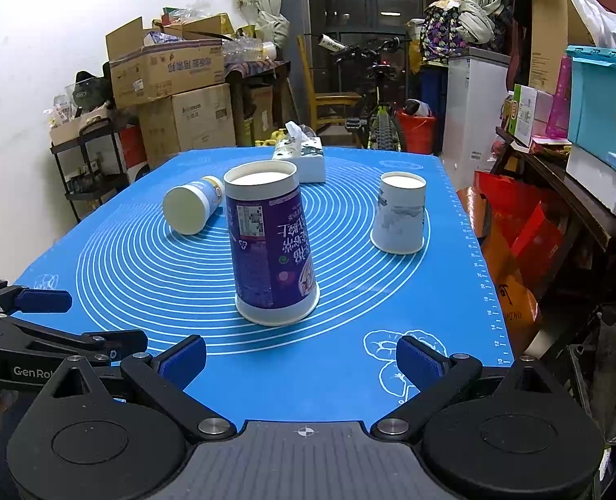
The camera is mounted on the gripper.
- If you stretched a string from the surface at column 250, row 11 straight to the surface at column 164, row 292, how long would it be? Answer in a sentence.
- The vector from the surface at column 250, row 11 to the surface at column 164, row 292 has a length of 222.3 cm.
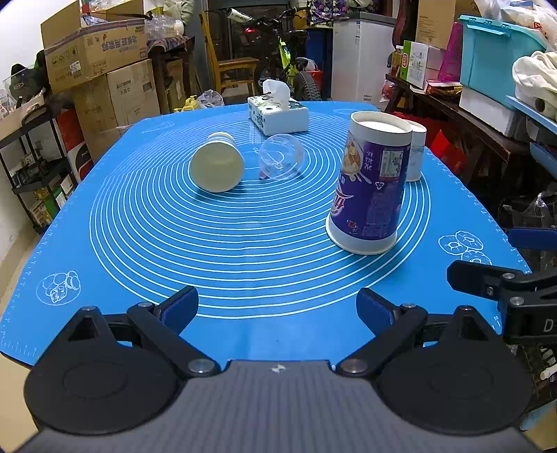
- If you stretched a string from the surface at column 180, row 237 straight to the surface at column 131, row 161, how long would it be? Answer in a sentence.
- The vector from the surface at column 180, row 237 to the surface at column 131, row 161 has a length of 27.1 cm.
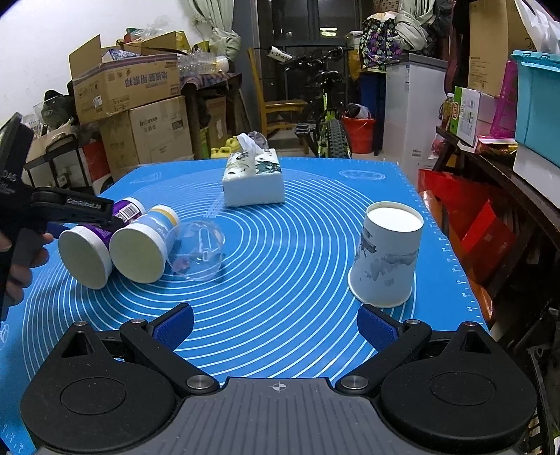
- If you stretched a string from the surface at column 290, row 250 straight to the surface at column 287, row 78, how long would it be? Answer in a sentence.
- The vector from the surface at column 290, row 250 to the surface at column 287, row 78 has a length of 293.4 cm.
